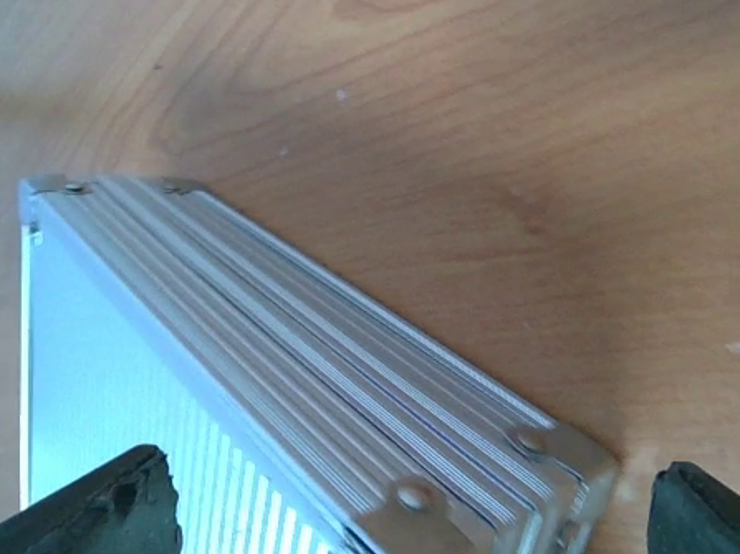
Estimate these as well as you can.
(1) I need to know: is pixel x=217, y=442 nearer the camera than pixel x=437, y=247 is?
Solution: yes
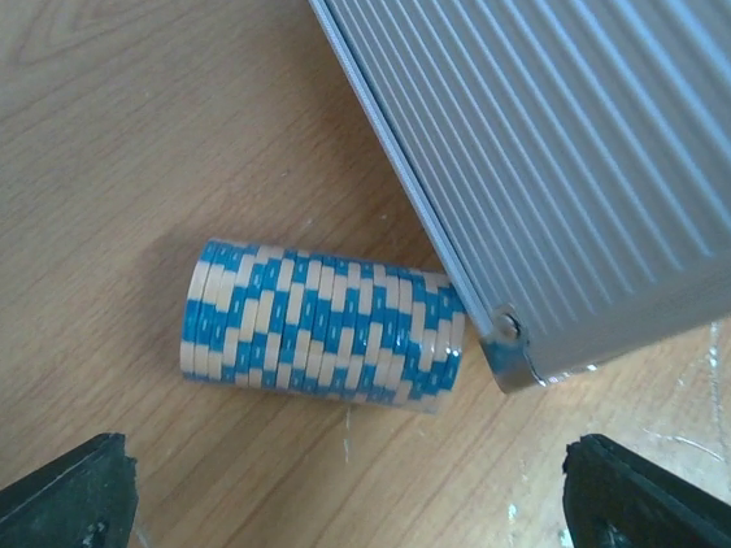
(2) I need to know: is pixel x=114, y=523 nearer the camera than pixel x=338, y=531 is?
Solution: yes
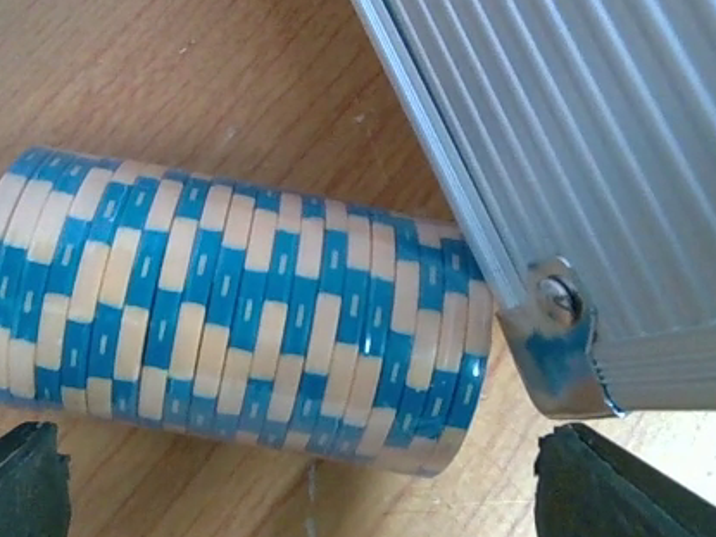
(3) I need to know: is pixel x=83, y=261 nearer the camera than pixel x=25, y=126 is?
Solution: yes
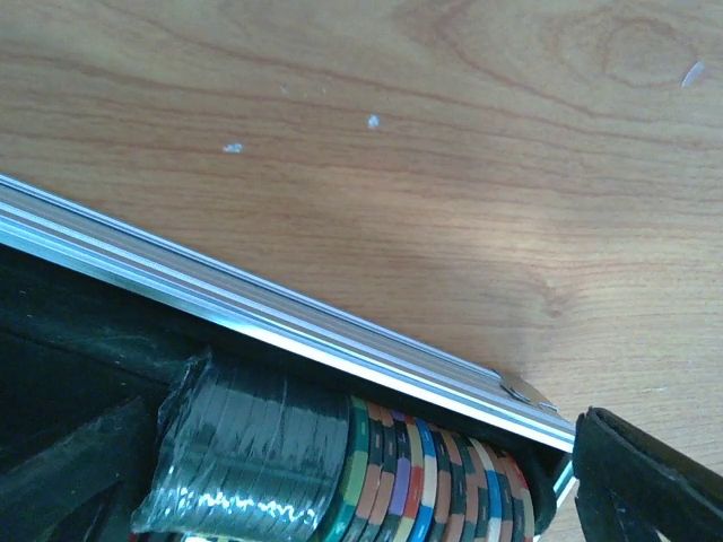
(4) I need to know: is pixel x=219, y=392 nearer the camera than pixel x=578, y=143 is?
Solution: yes
